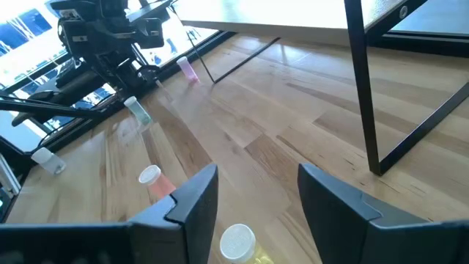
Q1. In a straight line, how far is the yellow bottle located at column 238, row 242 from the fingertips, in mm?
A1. 86

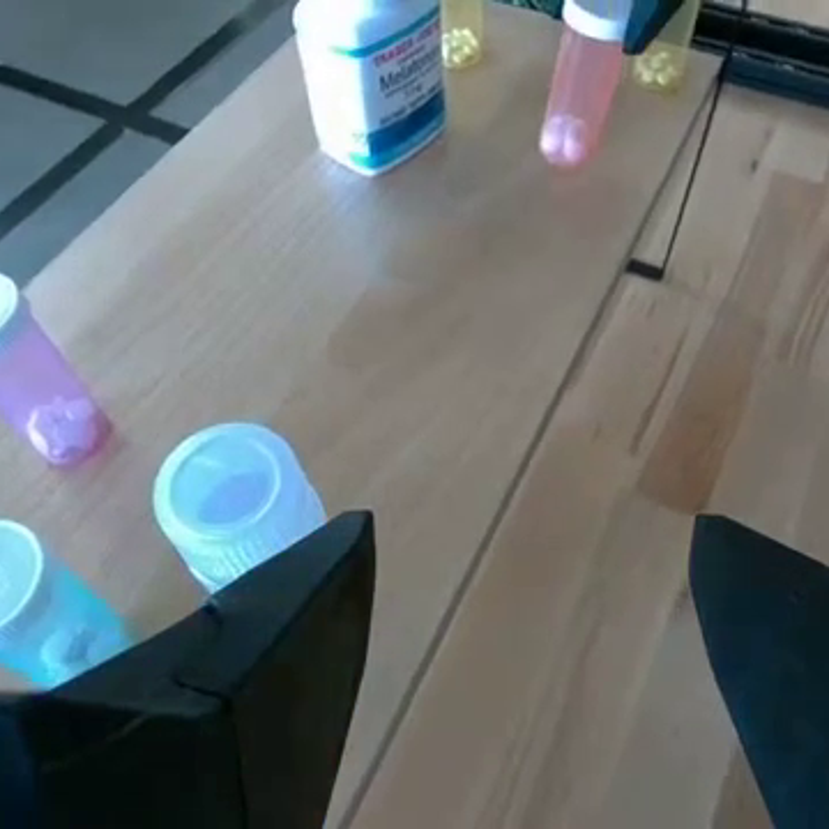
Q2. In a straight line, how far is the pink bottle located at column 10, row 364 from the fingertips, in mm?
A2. 160

